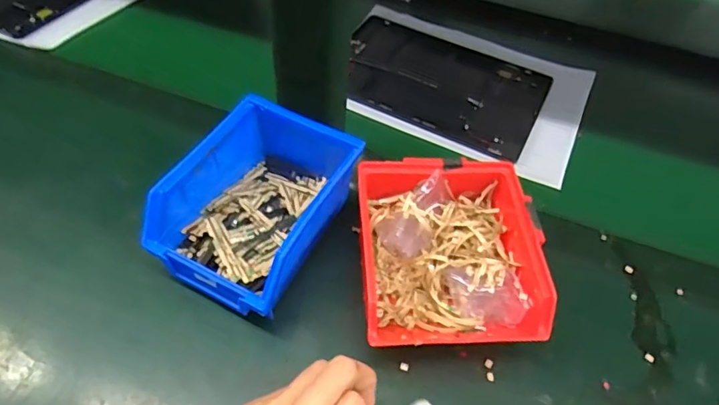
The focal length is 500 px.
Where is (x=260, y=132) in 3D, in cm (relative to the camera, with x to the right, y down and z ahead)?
(-8.2, -5.8, 41.2)

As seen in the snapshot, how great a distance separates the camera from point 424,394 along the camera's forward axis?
339 mm

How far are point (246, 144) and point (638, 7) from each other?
855 millimetres

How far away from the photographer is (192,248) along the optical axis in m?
0.373

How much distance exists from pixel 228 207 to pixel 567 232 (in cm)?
28.1

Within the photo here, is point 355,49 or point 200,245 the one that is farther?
point 355,49

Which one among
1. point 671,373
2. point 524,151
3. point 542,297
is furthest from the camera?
point 524,151

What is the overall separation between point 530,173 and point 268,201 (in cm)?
24.9

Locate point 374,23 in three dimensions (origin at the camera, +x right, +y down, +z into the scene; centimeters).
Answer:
(1.9, -22.1, 61.5)

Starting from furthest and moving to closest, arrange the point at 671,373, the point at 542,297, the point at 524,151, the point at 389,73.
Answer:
the point at 389,73 → the point at 524,151 → the point at 671,373 → the point at 542,297

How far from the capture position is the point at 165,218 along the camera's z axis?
353 millimetres

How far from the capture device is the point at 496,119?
516 mm

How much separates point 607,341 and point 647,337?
3.3 cm

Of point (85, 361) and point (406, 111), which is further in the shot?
point (406, 111)

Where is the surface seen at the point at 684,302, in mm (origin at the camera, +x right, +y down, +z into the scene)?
(257, 79, 392)

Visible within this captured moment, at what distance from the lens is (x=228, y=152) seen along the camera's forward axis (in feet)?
1.277

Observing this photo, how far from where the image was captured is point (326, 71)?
36.6cm

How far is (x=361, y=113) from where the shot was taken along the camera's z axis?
0.479 meters

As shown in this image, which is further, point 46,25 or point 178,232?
point 46,25

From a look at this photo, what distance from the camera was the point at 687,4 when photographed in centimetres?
89.3

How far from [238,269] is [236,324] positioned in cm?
3.9

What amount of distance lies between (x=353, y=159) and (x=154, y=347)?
0.630 feet

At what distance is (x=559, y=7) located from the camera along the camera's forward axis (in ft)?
3.185
